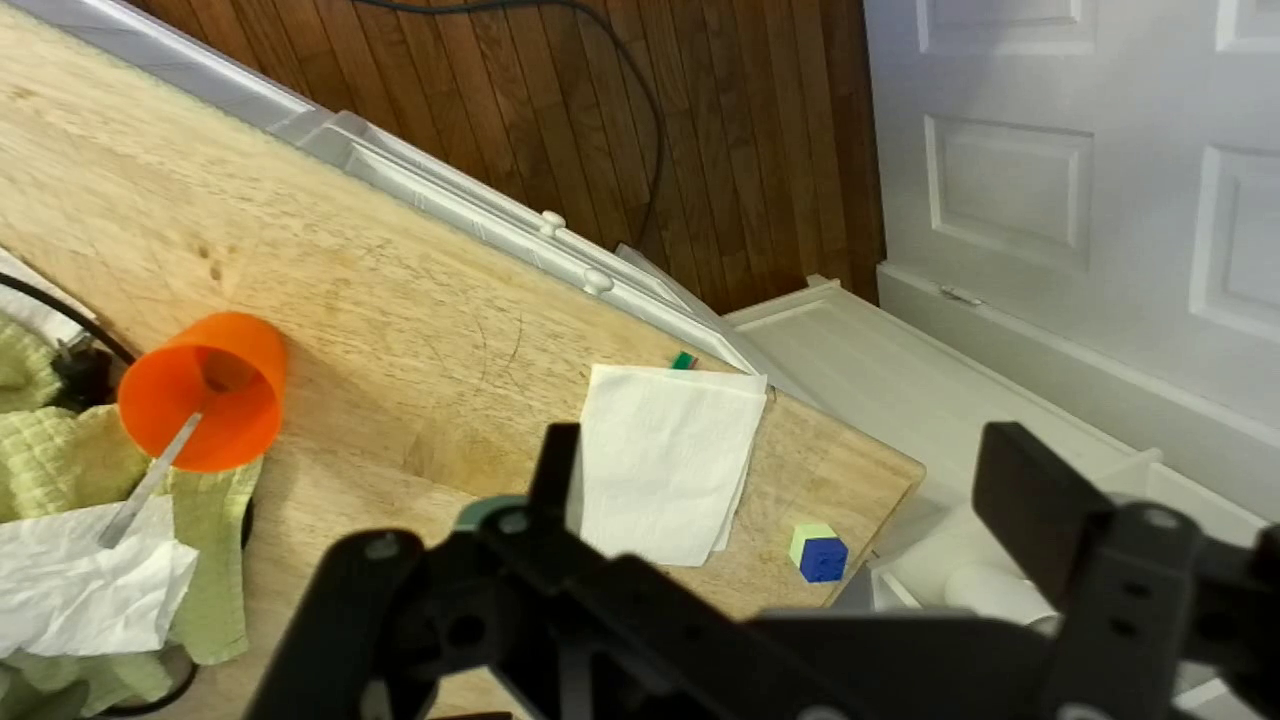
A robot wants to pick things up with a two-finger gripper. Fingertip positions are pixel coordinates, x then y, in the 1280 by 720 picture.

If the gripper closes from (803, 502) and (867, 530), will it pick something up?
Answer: No

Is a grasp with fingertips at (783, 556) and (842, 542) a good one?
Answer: Yes

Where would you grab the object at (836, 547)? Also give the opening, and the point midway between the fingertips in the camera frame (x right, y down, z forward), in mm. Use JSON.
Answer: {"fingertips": [[769, 564], [854, 551]], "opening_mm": 83, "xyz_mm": [148, 170, 649]}

